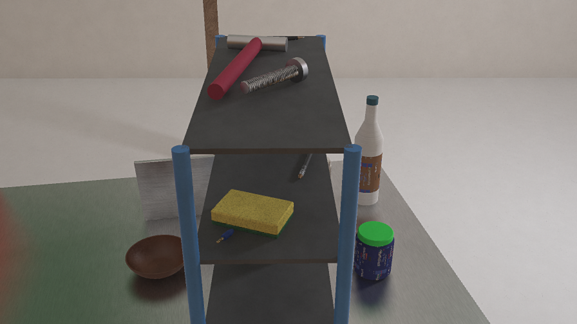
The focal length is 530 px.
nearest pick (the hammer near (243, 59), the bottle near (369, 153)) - the hammer
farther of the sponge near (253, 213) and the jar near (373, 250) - the jar
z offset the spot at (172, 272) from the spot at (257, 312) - 30.2 centimeters
